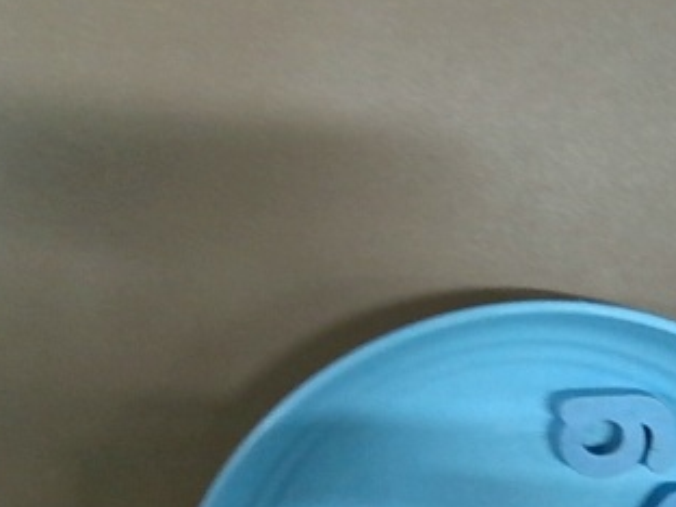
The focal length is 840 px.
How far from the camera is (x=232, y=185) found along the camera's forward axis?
23.2cm

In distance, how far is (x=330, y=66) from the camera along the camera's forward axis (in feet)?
0.745

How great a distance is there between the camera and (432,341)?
21.2cm

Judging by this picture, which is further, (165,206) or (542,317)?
(165,206)

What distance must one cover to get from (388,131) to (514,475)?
102 mm

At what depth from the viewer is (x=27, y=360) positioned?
24.0 cm

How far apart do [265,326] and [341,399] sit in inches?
1.24

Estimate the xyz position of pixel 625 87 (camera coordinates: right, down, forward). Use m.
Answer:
(0.078, -0.045, 0.223)

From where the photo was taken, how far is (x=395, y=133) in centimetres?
22.8

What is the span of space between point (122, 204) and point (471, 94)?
0.099 meters

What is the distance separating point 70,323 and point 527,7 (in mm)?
151

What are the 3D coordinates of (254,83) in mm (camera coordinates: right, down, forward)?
(-22, -45, 229)

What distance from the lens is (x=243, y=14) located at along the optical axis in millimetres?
227

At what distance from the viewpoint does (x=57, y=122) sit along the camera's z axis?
23.3 cm

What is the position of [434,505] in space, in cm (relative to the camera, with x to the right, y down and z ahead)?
(2.7, 7.1, 23.3)

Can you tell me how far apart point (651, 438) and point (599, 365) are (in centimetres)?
2.5

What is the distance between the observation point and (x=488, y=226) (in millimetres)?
229

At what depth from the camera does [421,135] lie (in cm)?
22.7

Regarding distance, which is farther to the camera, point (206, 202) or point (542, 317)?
point (206, 202)

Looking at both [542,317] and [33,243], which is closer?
[542,317]

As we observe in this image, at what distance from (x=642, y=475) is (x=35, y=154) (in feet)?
0.619
